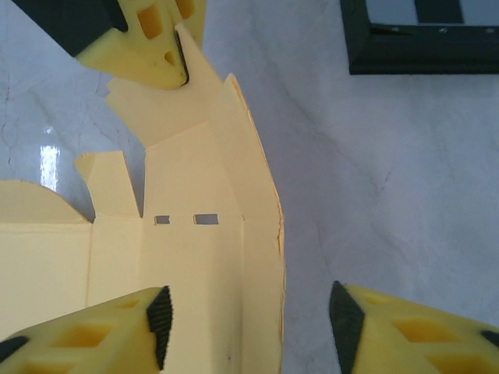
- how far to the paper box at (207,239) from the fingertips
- 2.1 in
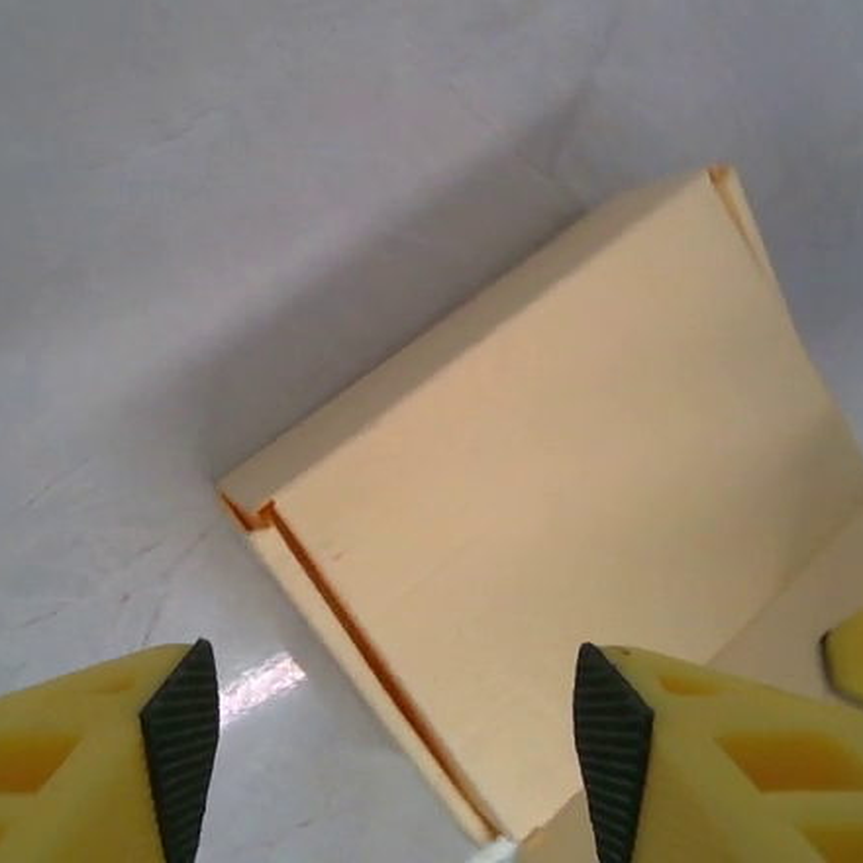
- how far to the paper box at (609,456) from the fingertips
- 4.2 in
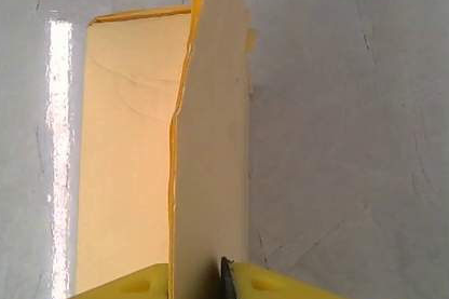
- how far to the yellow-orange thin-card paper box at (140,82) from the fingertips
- 2.1 in
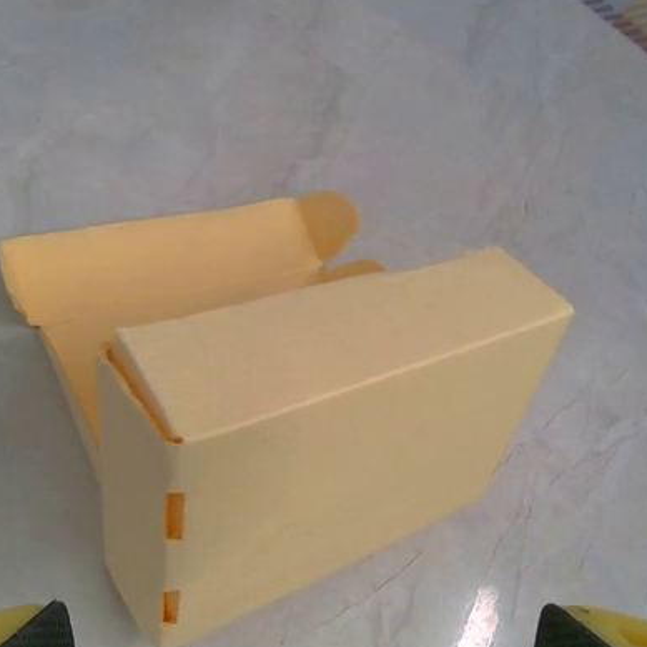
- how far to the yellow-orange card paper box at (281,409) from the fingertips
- 2.9 in
